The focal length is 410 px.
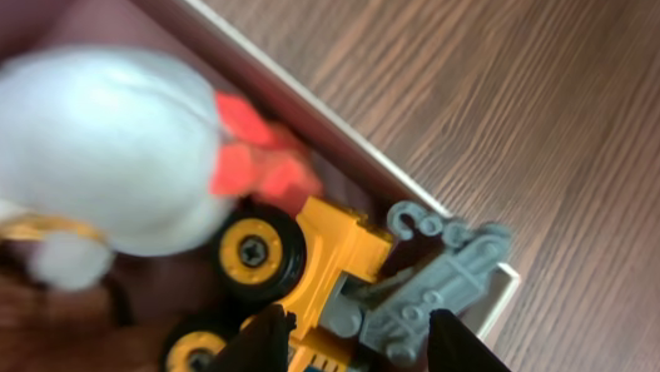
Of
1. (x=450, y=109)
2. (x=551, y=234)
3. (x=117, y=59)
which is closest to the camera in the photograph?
(x=117, y=59)

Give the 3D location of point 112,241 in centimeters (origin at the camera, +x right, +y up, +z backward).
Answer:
(-6.8, -1.7, -13.2)

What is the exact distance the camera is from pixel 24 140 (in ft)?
0.42

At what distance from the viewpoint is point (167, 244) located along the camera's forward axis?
0.446ft

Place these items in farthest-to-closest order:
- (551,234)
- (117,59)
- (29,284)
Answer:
(551,234)
(29,284)
(117,59)

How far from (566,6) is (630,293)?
7.67 inches

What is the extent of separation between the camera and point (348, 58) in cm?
21.0

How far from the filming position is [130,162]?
126mm

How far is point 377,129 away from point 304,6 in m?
0.07

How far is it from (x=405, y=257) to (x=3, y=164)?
0.429 feet

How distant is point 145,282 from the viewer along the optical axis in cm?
20.0

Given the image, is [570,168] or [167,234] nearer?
[167,234]

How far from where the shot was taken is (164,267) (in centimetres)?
20.1

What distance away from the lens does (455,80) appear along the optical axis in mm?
223

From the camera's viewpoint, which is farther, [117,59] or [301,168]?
[301,168]

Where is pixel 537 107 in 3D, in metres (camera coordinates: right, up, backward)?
(0.125, 0.047, -0.234)

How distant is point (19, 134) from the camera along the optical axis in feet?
0.42

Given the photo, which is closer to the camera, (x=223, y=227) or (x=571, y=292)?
(x=223, y=227)

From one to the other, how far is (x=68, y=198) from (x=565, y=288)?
0.27 metres

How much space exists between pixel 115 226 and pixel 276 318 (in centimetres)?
7.0

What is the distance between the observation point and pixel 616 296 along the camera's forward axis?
26.0cm

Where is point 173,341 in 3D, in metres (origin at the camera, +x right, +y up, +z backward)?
(-0.055, -0.054, -0.147)

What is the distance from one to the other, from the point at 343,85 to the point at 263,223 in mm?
100
